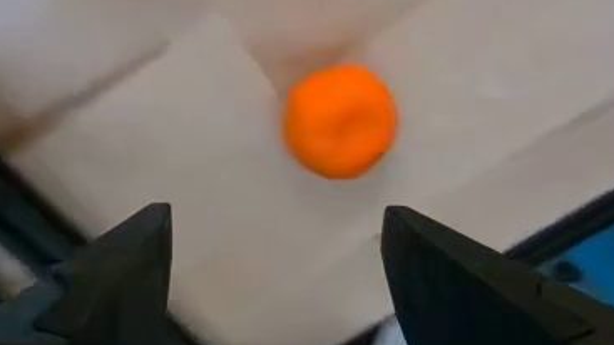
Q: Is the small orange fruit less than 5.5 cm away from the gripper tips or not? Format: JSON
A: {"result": false}
